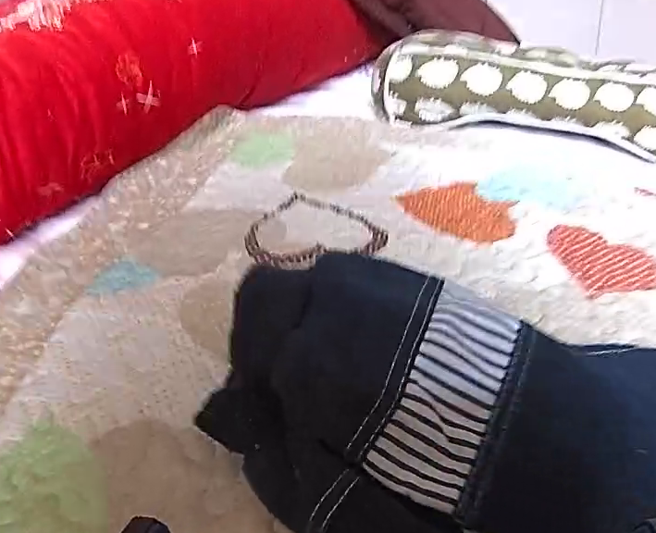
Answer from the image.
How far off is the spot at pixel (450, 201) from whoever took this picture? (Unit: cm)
about 45.2 cm

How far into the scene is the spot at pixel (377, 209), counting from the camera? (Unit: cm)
about 44.4 cm

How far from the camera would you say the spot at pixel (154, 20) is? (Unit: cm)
about 50.4 cm

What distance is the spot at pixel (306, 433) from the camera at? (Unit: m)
about 0.209 m

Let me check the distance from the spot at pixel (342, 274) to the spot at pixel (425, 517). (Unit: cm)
about 10.3 cm

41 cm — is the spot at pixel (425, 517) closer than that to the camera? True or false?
true

